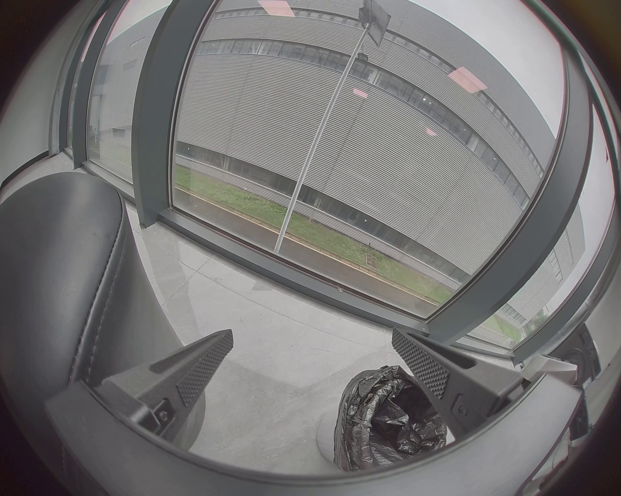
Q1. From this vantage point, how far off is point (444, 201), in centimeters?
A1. ~43.2 cm.

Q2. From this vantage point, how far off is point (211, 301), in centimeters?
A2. ~45.9 cm.

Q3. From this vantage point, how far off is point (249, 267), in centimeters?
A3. ~61.2 cm.

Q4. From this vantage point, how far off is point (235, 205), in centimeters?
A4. ~57.1 cm.

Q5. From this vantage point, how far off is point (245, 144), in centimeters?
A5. ~45.5 cm.

